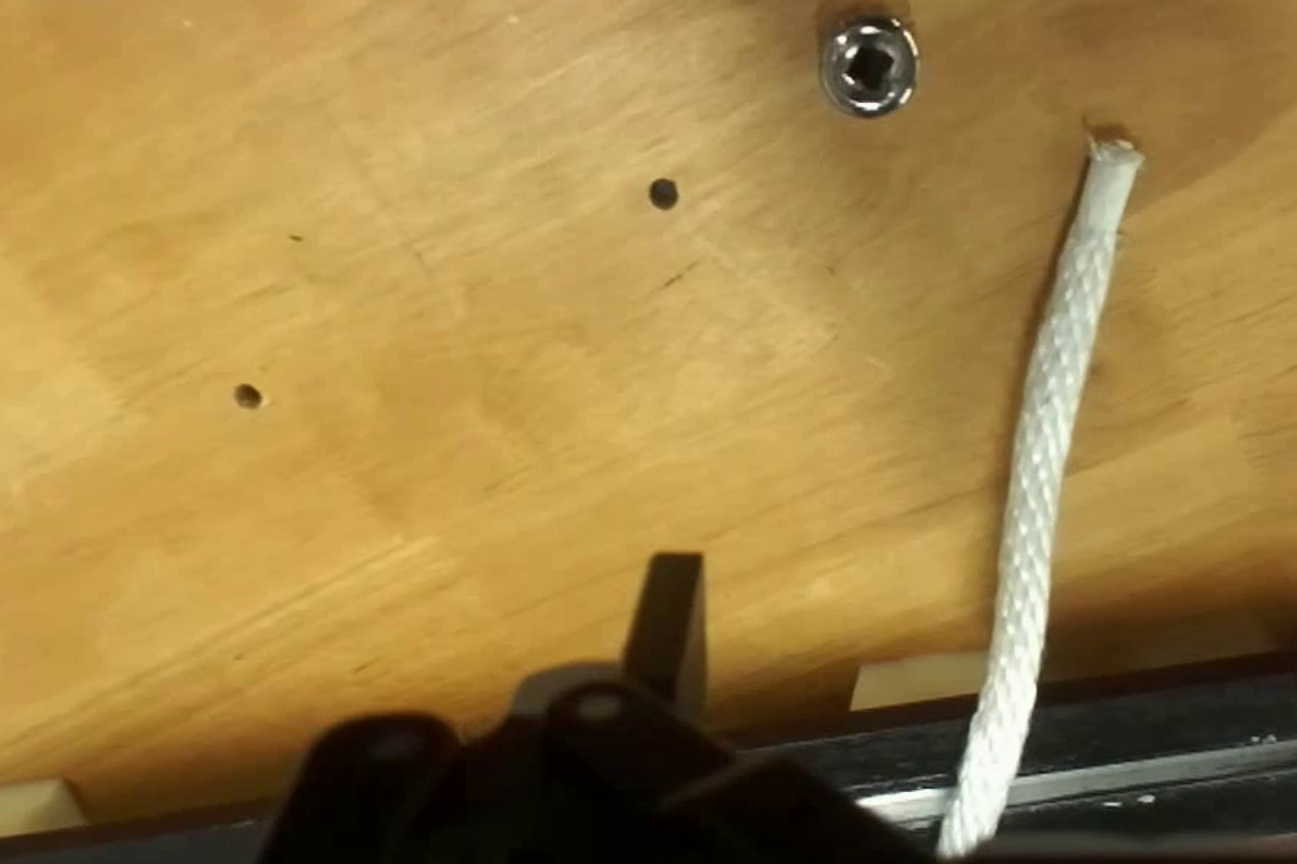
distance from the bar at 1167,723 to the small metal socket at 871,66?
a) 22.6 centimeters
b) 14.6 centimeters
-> a) 22.6 centimeters
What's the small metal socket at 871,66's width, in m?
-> 0.026 meters
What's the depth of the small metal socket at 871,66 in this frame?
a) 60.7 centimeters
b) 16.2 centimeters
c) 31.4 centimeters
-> c) 31.4 centimeters
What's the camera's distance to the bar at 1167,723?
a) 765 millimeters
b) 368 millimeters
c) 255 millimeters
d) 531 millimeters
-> b) 368 millimeters
